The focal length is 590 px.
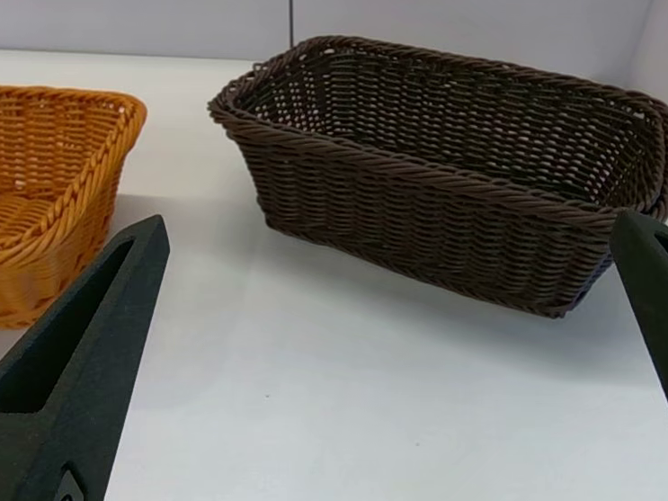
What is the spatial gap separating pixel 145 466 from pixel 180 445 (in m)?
0.022

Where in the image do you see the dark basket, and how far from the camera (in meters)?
(450, 189), 0.352 meters

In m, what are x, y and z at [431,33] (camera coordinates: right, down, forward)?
(0.119, -0.267, 0.728)

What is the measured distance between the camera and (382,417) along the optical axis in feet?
1.114

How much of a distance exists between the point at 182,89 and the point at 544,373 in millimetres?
506

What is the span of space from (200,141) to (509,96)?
0.954 feet

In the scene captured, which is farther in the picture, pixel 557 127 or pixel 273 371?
pixel 557 127

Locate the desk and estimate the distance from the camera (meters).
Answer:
(334, 433), 0.328 meters

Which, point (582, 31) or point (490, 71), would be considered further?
point (582, 31)

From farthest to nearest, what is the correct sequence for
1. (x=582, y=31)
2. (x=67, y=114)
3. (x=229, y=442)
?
(x=582, y=31), (x=67, y=114), (x=229, y=442)

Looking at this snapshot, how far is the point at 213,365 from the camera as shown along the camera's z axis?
0.358 m

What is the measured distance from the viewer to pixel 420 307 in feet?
1.361

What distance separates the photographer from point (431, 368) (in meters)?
0.372

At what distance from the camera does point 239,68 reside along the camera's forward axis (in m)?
0.727

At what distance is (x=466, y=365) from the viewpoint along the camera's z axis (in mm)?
377

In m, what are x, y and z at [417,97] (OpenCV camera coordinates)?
(0.075, -0.138, 0.536)

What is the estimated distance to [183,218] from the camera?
1.560 feet

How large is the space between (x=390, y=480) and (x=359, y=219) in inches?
7.08

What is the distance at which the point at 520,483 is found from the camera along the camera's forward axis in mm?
313
